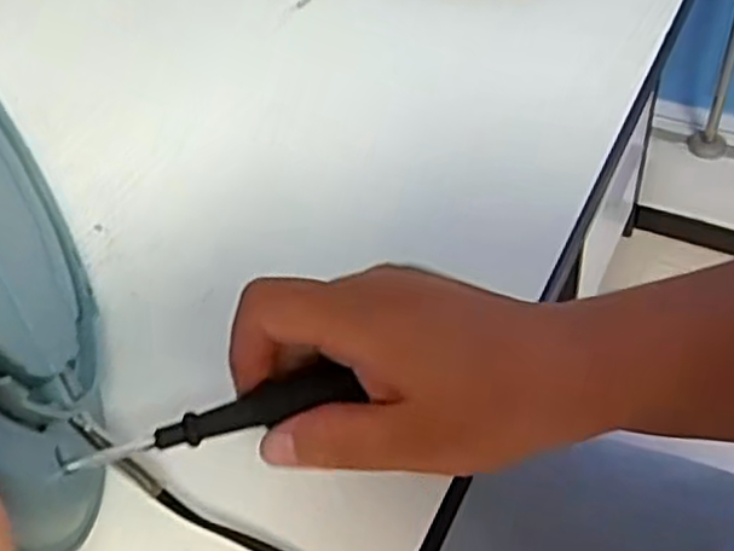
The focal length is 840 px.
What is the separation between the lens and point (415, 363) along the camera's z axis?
0.261 m

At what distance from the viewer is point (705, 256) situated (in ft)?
4.875

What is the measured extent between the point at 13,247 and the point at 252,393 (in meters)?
0.106

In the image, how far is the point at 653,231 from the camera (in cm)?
145.0

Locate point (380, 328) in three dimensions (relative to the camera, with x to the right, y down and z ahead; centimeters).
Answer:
(0.5, 1.6, 26.5)

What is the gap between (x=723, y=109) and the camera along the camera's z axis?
4.364ft

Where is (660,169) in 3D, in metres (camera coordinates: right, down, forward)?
(0.500, -0.179, 1.373)

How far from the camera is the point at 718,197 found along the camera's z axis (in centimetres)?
137.2

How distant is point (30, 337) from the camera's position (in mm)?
292

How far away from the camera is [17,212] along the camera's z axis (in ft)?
1.106

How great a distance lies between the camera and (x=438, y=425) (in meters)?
0.264

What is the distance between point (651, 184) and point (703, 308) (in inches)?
45.68

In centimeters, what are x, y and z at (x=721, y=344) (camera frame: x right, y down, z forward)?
(12.9, 2.5, 29.6)

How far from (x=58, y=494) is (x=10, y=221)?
0.358 ft

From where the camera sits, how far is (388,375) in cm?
26.1
